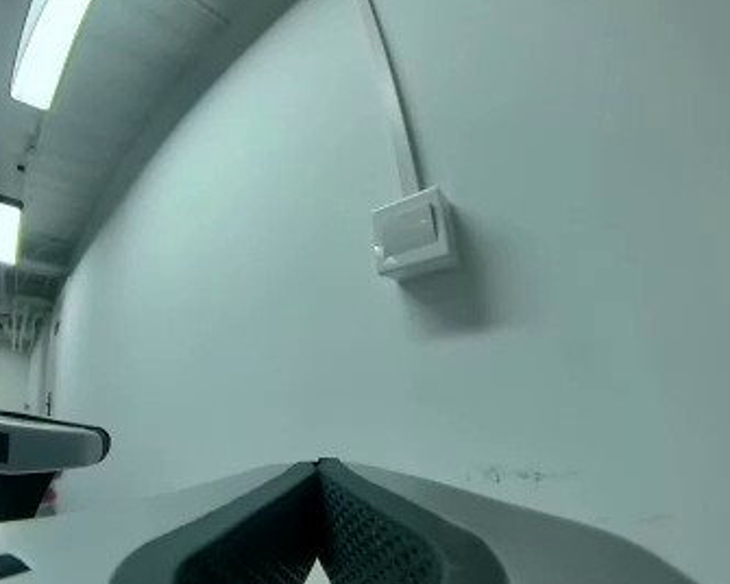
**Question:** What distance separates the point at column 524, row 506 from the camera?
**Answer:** Somewhere near 27.8 cm.

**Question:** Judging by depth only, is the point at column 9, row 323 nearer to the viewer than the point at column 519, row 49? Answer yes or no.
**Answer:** No.

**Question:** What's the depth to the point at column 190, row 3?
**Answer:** The point at column 190, row 3 sits about 94.4 cm away.

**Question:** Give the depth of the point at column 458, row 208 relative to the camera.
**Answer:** Around 38.4 cm.

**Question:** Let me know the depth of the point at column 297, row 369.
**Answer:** The depth is 47.9 cm.

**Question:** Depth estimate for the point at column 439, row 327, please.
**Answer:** 37.0 cm.

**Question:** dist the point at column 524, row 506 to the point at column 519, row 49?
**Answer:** Roughly 53.0 cm.

